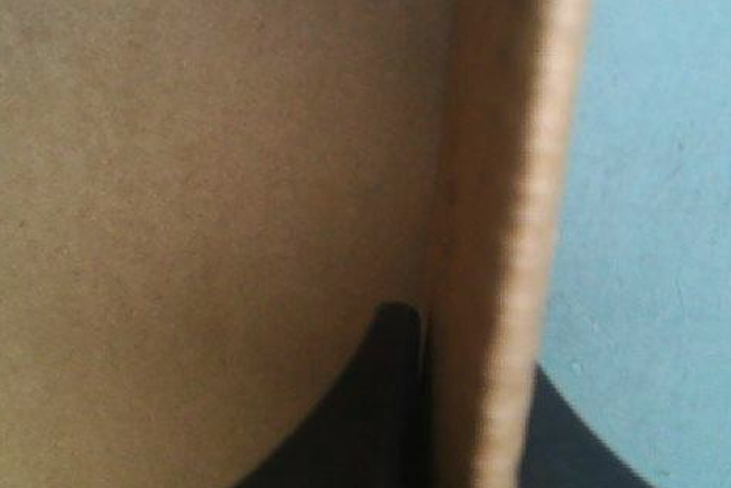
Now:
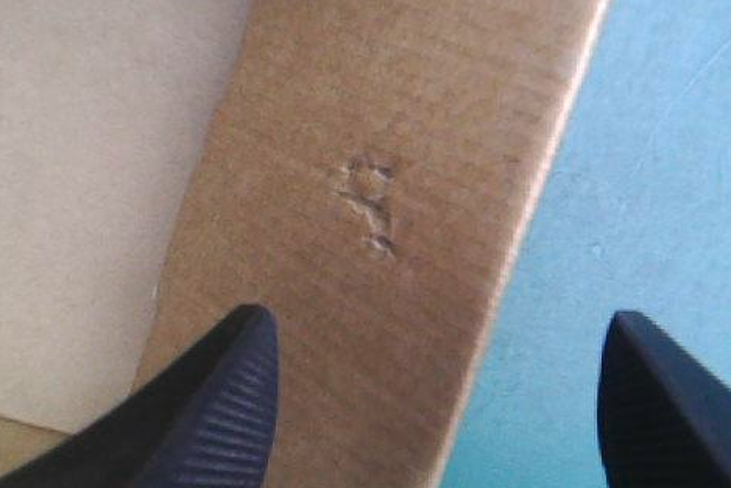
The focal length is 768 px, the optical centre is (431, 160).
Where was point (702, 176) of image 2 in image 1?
[664, 295]
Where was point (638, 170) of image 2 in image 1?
[607, 293]
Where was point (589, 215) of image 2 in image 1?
[569, 336]
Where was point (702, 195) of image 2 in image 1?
[666, 312]
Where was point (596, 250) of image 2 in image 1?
[578, 366]
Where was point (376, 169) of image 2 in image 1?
moved
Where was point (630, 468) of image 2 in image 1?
on the gripper
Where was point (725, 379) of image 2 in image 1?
[711, 482]
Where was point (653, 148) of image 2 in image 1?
[618, 273]
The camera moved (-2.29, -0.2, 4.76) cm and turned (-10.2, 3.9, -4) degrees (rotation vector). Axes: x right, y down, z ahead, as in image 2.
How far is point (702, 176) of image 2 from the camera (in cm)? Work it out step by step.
Match in image 1: (664, 295)
Lens distortion: small
Without the rotation = (664, 295) rotated by (10.2, -3.9, 4) degrees = (600, 169)
Disparity in x = 600 - 702 = -102 px
Pixels from centre = 600 - 431 = 169 px
Depth = (focal length × move right - pixels from centre × move ahead) / disparity = (768 × (-2.29) - 169 × 4.76) / (-102) = (-1758.72 - 804.44) / (-102) = -2563.16 / (-102) = 25.1 cm
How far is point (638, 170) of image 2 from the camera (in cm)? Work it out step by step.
Match in image 1: (607, 293)
Lens distortion: small
Without the rotation = (607, 293) rotated by (10.2, -3.9, 4) degrees = (546, 164)
Disparity in x = 546 - 638 = -92 px
Pixels from centre = 546 - 431 = 115 px
Depth = (focal length × move right - pixels from centre × move ahead) / disparity = (768 × (-2.29) - 115 × 4.76) / (-92) = (-1758.72 - 547.4) / (-92) = -2306.12 / (-92) = 25.1 cm
